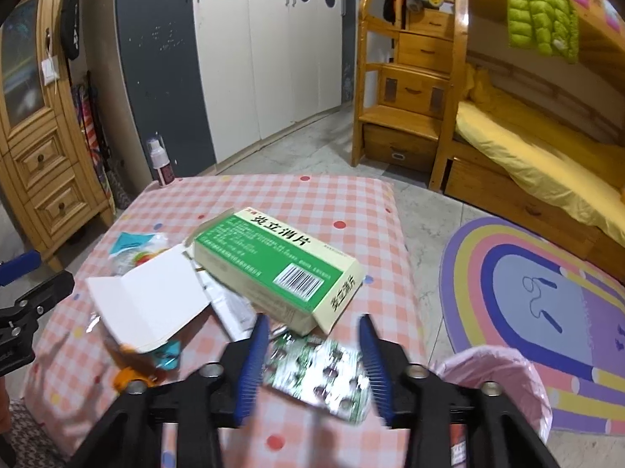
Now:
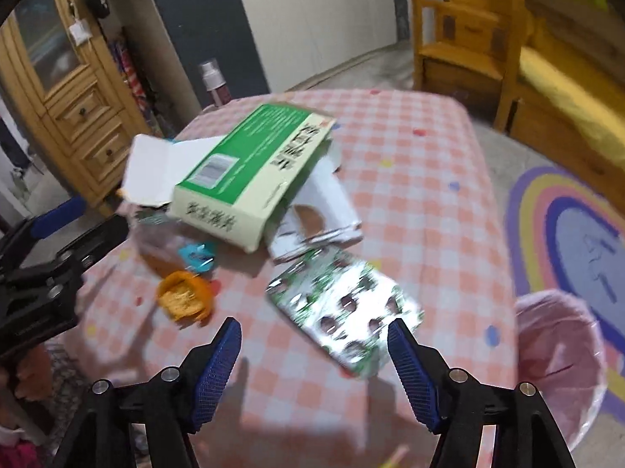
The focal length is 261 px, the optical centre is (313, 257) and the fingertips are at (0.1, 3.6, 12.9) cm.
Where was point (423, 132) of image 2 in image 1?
[343, 224]
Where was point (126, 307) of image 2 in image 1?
[85, 383]
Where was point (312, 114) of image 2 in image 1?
[244, 210]
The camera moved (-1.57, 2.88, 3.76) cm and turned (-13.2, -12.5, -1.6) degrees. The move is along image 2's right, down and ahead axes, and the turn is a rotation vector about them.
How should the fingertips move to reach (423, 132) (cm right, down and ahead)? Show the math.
In image 1: (343, 224)
Lens distortion: too large to triangulate
Estimated depth ~ 24.9 cm
Right of the camera ~ 12.2 cm
Down from the camera ~ -14.0 cm
From the fingertips = (right, down, depth) - fingertips = (12.2, -14.0, 24.9) - (0.1, 3.6, 12.9) = (12.1, -17.6, 12.0) cm
Would closing now pinch that exact spot? no
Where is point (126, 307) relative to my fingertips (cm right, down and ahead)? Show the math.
In image 1: (85, 383)
Lens distortion: too large to triangulate
Estimated depth ~ 19.3 cm
Right of the camera ~ -17.3 cm
Down from the camera ~ 4.6 cm
From the fingertips = (right, down, depth) - fingertips = (-17.3, 4.6, 19.3) - (0.1, 3.6, 12.9) = (-17.4, 1.0, 6.4) cm
Would closing now pinch that exact spot? no
